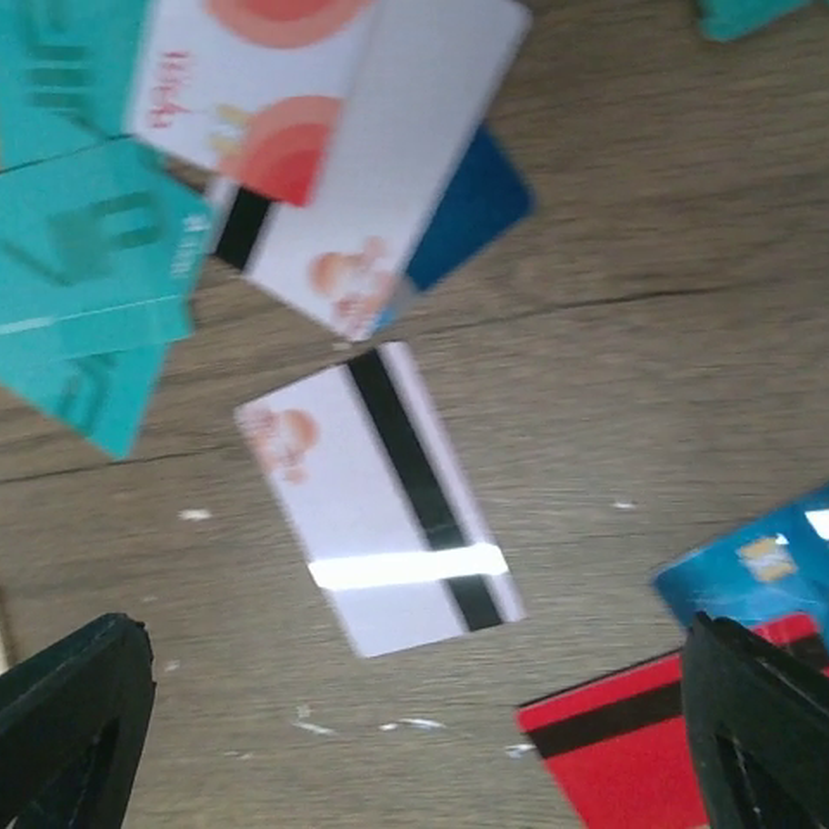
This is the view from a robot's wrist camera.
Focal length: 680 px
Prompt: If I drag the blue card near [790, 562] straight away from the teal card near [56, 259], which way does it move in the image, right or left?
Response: Right.

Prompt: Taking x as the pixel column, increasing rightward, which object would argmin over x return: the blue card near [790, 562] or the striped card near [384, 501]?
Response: The striped card.

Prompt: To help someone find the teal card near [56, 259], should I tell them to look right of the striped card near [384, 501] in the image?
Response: No.

